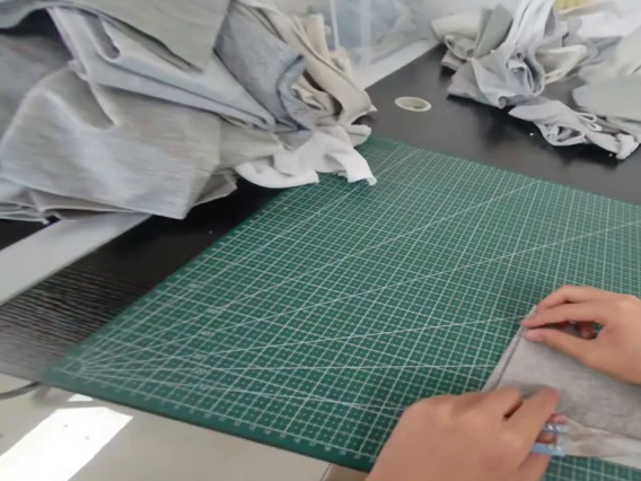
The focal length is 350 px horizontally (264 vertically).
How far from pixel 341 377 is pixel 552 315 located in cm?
17.0

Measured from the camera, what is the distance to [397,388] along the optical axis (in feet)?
0.799

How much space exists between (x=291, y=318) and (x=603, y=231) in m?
0.363

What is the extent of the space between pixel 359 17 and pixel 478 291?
637 mm

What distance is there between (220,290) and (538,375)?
0.274m

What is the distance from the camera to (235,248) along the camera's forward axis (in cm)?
37.4

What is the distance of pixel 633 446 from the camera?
0.158 metres

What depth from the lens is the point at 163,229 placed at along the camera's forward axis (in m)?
0.417

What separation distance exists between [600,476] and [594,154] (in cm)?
59.0

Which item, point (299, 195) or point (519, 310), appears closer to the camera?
point (519, 310)

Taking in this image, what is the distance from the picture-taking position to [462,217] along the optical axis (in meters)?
0.373

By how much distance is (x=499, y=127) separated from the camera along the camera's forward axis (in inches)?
23.21

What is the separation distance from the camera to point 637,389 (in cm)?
18.8

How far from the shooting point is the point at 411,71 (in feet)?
2.844

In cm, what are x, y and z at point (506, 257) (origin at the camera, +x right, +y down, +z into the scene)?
(18.3, 2.1, 31.9)

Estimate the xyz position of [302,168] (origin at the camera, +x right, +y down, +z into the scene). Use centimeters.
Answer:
(-1.3, -10.3, 43.4)

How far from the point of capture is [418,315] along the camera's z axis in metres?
0.287

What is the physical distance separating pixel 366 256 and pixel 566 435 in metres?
0.252

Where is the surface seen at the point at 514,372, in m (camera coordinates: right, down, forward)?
(0.140, 0.135, 0.225)
